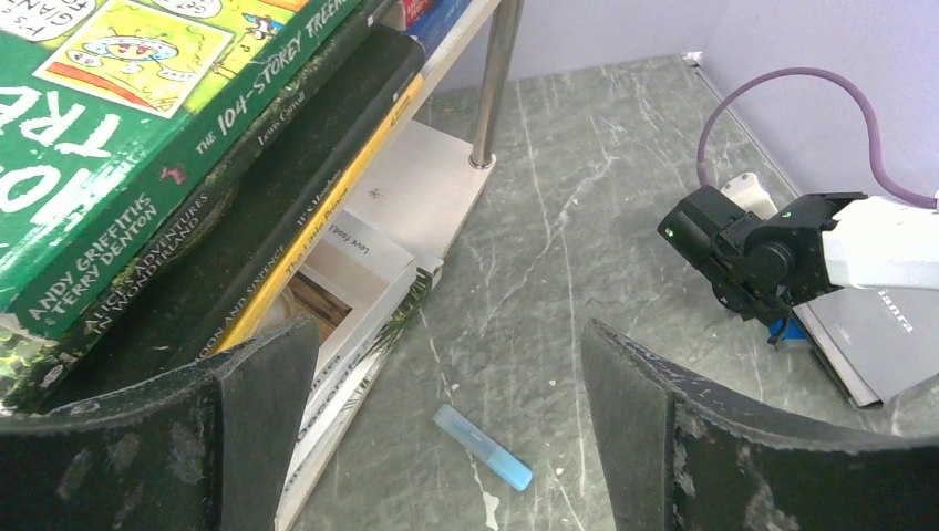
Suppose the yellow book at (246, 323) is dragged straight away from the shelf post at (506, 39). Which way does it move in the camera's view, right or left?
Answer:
left
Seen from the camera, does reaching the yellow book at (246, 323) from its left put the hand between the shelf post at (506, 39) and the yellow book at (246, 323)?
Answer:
no
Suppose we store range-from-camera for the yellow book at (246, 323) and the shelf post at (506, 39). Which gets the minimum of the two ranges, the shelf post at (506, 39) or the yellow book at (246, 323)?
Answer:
the yellow book
